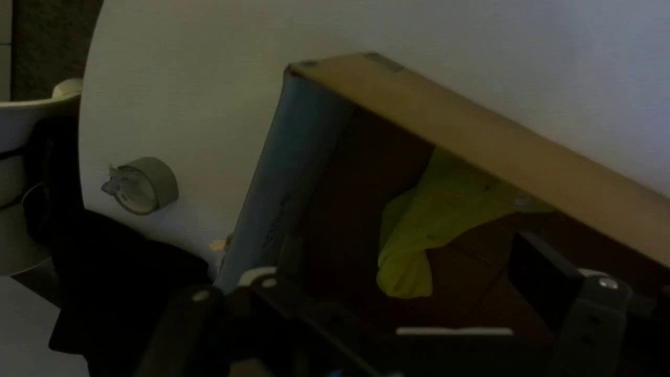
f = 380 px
Of the two, the spot at pixel (300, 176) and the spot at pixel (397, 182), which is closest to the camera? Tell me briefly.
Answer: The spot at pixel (300, 176).
Let me know the depth of the towel seen at (444, 202). I need it in meters. Tell me briefly.
Answer: Roughly 0.473 meters from the viewpoint.
From this vantage point, how far off is the spot at pixel (533, 314) in meters? Tell me briefly.
Answer: Estimated at 0.545 meters.
What's the distance from my viewpoint to the spot at pixel (357, 47) in meters? Tell me briefly.
Answer: Around 0.486 meters.
How far apart are the spot at pixel (300, 176) and the towel seen at (444, 202) in real space, point to point in meters? Tell me briefly.
Answer: Around 0.184 meters.
